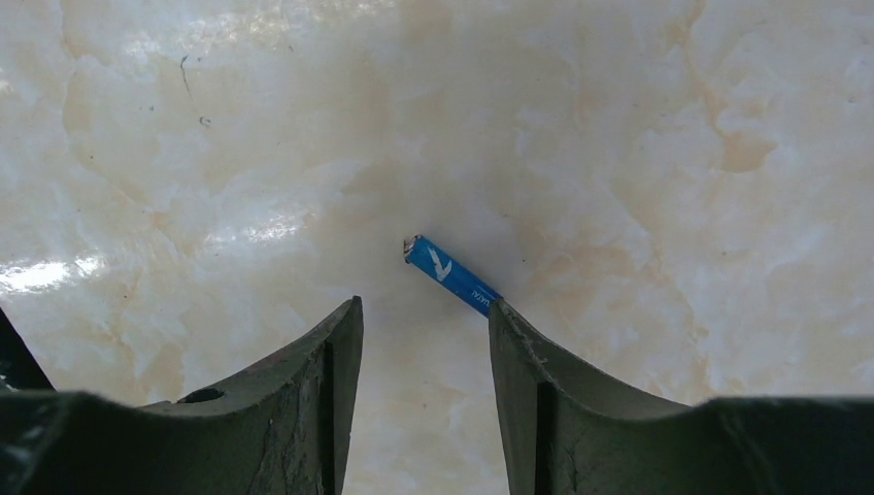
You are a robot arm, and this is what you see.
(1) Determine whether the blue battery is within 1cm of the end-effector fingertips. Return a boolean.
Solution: false
